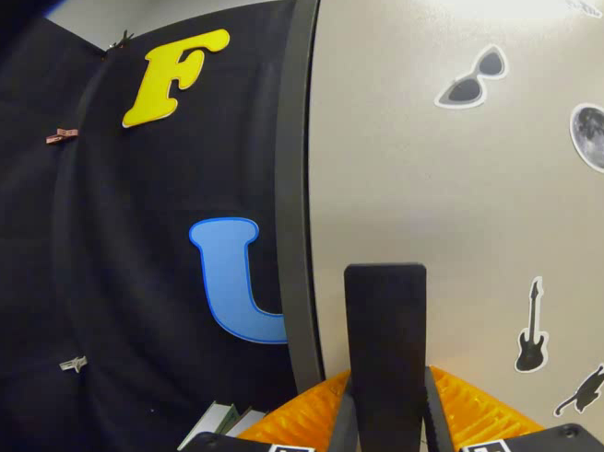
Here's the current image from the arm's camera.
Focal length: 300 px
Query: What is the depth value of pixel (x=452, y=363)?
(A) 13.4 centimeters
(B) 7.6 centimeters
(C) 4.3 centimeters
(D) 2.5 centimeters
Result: (A)
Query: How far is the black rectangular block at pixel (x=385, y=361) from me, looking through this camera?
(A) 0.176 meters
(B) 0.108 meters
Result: (B)
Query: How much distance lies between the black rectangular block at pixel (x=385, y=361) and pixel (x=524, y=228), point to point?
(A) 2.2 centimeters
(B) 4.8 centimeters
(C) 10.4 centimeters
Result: (C)
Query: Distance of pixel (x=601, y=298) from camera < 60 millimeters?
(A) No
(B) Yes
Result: (A)
